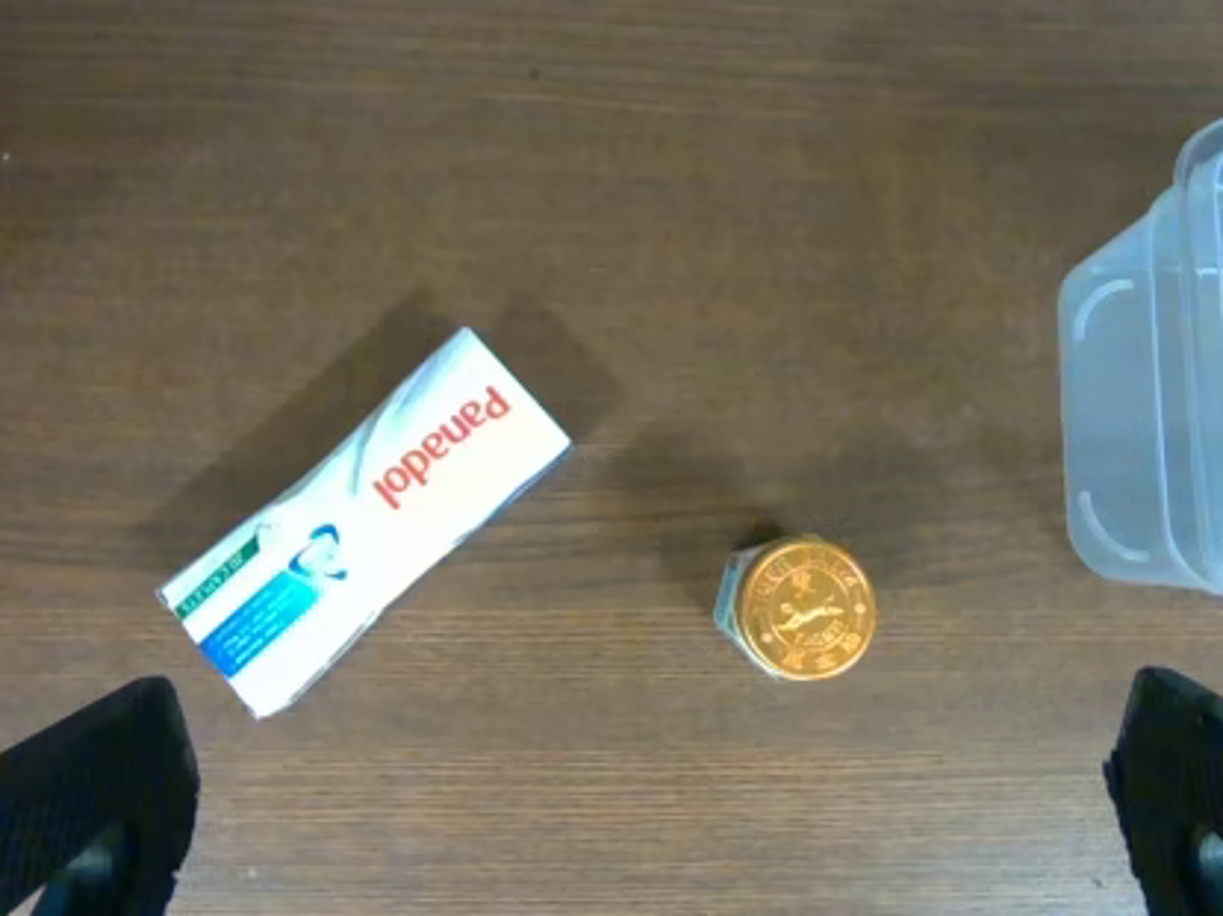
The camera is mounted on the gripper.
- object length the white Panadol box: 4.7 in.
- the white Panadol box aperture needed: 1.7 in.
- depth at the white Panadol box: 11.0 in.
